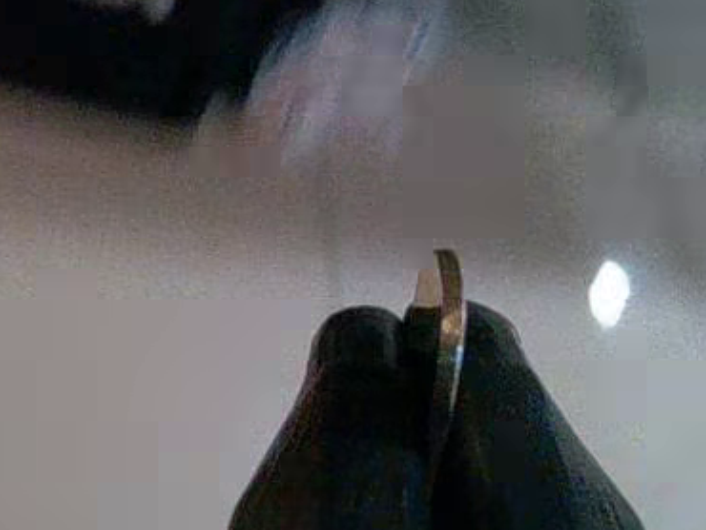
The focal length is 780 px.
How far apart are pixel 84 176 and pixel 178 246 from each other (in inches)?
4.79

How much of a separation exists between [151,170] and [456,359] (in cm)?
77.5

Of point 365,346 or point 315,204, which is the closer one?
point 365,346

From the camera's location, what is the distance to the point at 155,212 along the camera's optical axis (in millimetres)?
795

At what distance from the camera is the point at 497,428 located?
6.7 cm

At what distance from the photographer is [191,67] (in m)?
0.744

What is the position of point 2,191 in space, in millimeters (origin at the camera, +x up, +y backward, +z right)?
(73, -768, -350)

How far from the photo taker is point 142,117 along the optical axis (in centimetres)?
82.0

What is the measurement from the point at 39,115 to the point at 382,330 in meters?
0.801

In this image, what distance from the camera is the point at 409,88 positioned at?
0.961 meters

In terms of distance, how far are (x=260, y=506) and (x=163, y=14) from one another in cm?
68.5

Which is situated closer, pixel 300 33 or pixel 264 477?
pixel 264 477

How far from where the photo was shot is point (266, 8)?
0.737 meters

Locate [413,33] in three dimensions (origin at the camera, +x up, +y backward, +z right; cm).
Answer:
(29.0, -96.8, 7.6)

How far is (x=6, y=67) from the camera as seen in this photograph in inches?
29.62

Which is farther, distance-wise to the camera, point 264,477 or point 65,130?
point 65,130

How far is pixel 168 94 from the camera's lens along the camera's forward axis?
771mm

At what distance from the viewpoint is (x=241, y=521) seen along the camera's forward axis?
0.066 meters

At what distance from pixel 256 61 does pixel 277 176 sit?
0.455ft

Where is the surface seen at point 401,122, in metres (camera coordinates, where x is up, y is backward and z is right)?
(0.172, -0.941, 0.060)

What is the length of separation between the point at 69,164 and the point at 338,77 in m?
0.320
